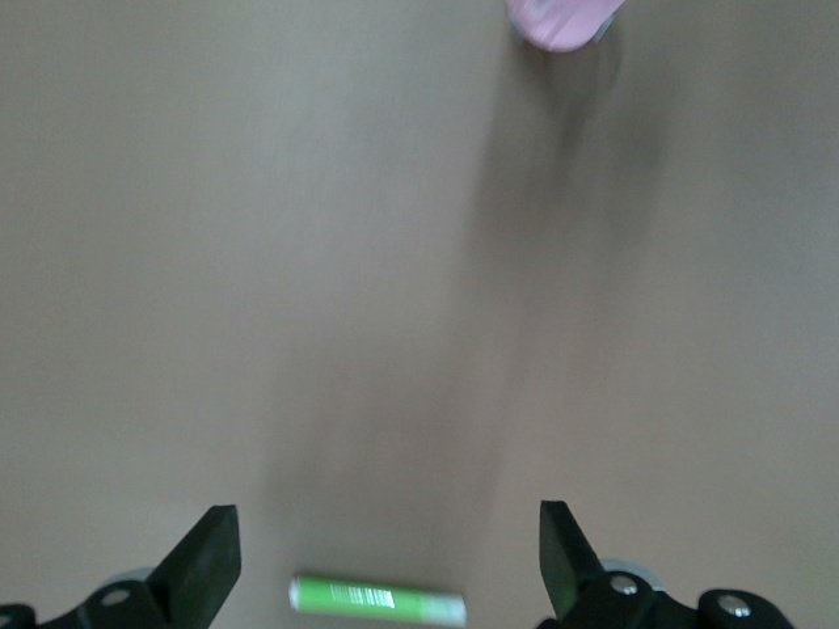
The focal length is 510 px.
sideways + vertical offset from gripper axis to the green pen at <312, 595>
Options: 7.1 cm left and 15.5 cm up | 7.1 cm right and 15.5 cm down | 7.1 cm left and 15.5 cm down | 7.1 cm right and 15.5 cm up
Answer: 7.1 cm left and 15.5 cm down
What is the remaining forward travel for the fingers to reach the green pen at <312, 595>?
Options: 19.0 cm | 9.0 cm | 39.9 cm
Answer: 19.0 cm
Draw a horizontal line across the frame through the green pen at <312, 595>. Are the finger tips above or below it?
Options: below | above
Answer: above
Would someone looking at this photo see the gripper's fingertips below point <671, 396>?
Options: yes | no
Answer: yes
